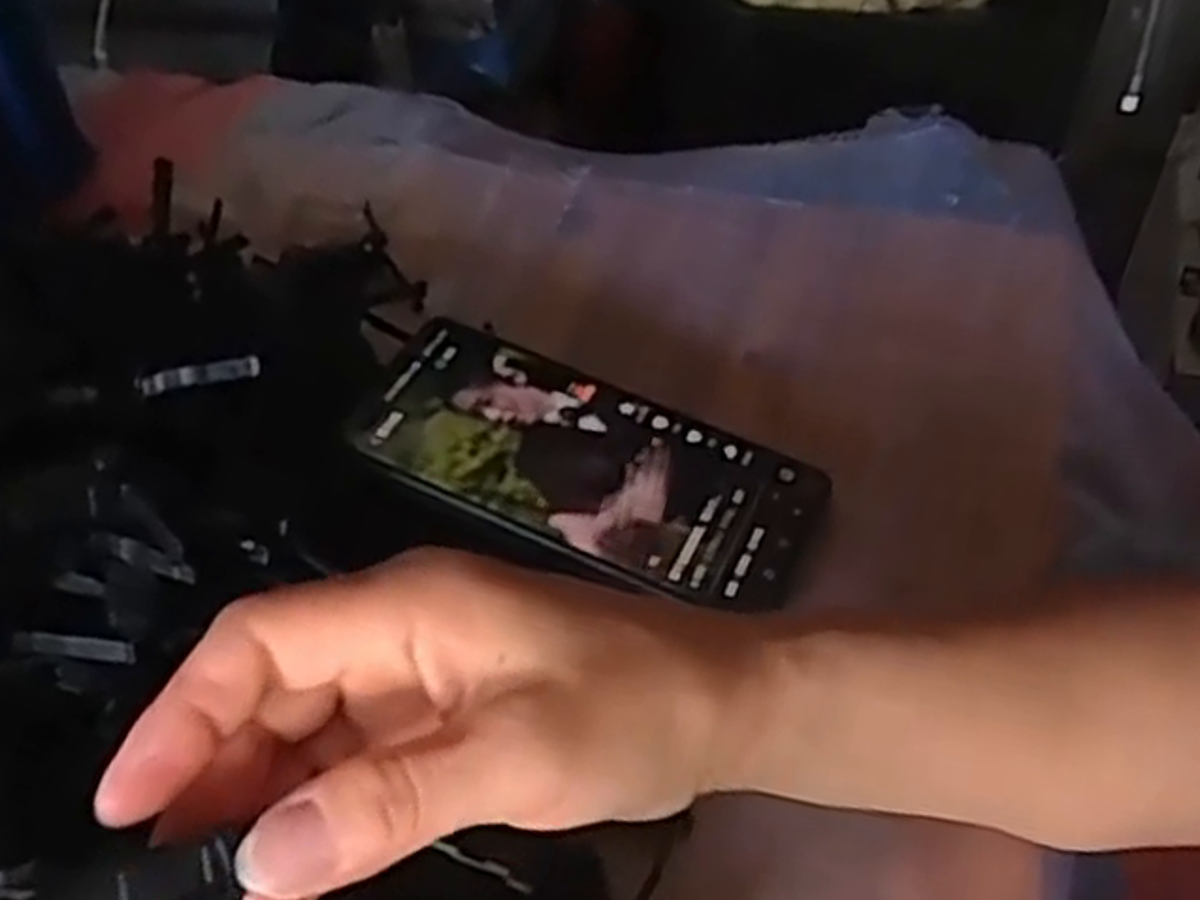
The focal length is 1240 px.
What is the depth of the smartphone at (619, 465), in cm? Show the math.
Edge pixels: (381, 389), (804, 565)
True size across the line of sight: about 16.2 cm
Size in pixels = sqrt((804 - 381)^2 + (565 - 389)^2) = 458 px
Depth = focal length * true size / size in pixels = 1240 * 16.2 / 458 = 43.9 cm
